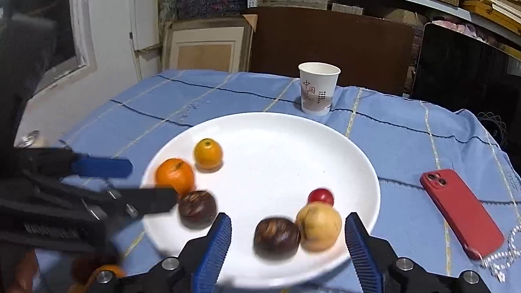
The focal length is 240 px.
Operator: Estimate the paper cup at (318,78)'s real width, not how big it looks in the image.
Robot: approximately 0.058 meters
Operator: What depth would a depth sensor at the camera report for the paper cup at (318,78)?
Robot: approximately 0.376 meters
Operator: How far off is the red phone at (477,231) from the white plate at (278,157)?
Robot: approximately 0.278 meters
Operator: Compute the depth of the white plate at (278,157) in camera coordinates.
Robot: approximately 0.316 meters
